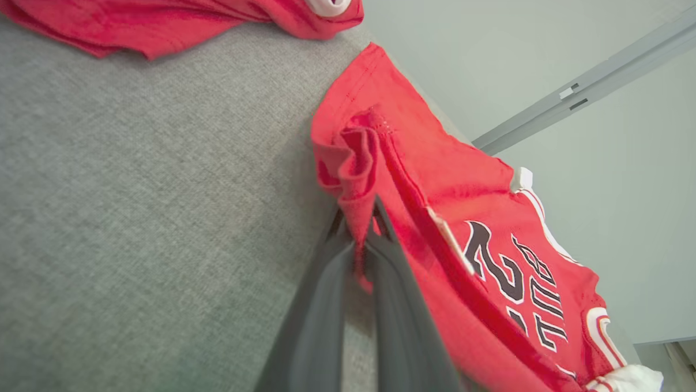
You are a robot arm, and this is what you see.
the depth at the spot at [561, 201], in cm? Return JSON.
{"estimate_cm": 72}
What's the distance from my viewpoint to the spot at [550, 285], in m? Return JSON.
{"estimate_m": 0.27}
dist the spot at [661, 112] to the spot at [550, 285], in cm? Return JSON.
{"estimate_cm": 57}
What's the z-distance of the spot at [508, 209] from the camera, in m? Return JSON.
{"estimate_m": 0.28}
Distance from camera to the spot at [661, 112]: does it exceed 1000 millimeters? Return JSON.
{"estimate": false}
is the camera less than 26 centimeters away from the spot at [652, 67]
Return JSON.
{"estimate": false}
